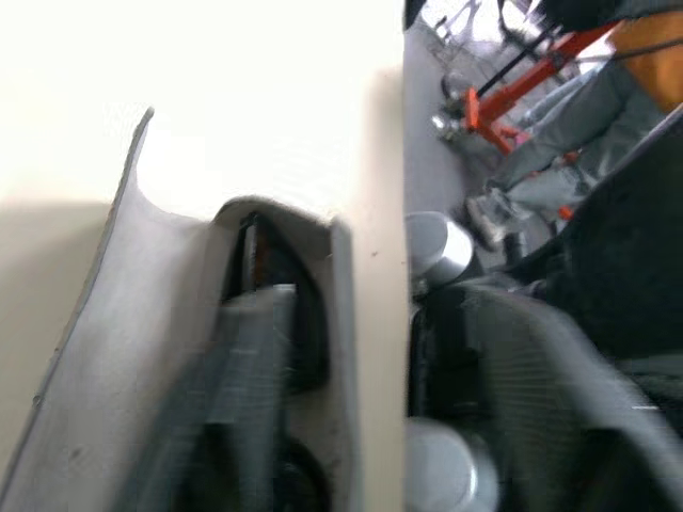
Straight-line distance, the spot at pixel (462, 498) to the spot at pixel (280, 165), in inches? about 11.4 inches
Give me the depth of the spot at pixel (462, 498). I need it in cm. about 32.7 centimeters
